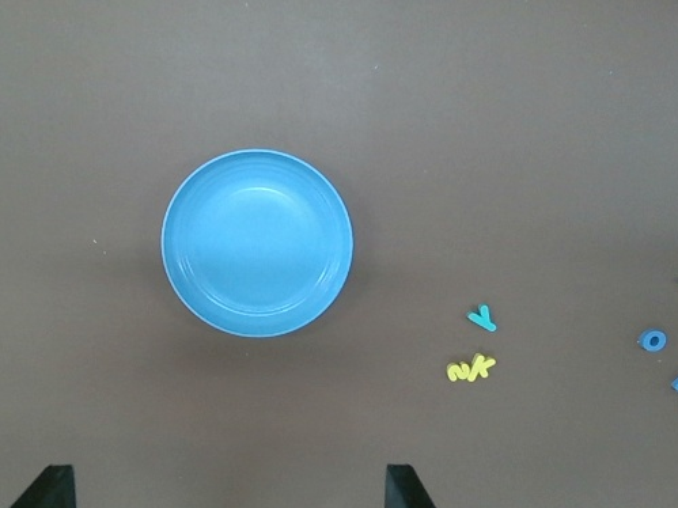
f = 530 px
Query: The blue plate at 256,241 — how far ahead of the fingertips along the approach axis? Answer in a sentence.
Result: Only counting the approach direction, the blue plate at 256,241 is forward of the fingertip plane by 40.8 cm.
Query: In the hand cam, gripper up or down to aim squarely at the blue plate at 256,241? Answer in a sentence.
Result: In my own camera frame, to point at the blue plate at 256,241 I have to go up.
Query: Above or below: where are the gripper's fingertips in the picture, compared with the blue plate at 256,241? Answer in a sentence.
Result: In the picture, the gripper's fingertips are below the blue plate at 256,241.
